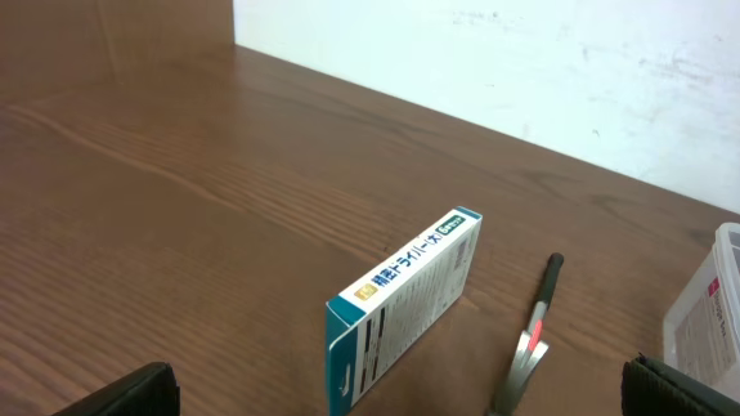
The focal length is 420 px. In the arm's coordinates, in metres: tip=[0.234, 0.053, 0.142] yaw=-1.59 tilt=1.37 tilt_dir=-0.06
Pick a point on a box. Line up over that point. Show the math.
Box: pixel (393, 303)
Where the gripper would land: below the image
Gap right in the image ~ 0.007 m
Gap up in the image ~ 0.101 m
Image right, in the arm's axes = (cos(yaw), sin(yaw)) = (cos(-1.59), sin(-1.59)) = (-0.019, -1.000)
Image up, in the arm's axes = (-sin(yaw), cos(yaw)) = (1.000, -0.019)
Move = gap right * image right + gap up * image up = 0.007 * (-0.019, -1.000) + 0.101 * (1.000, -0.019) = (0.101, -0.009) m
Target = tip + move = (0.234, 0.053) + (0.101, -0.009) = (0.335, 0.044) m
Length of the move = sqrt(0.101**2 + (-0.009)**2) = 0.101 m
Lined up already (within 0.02 m)? 0.101 >= 0.02, so no
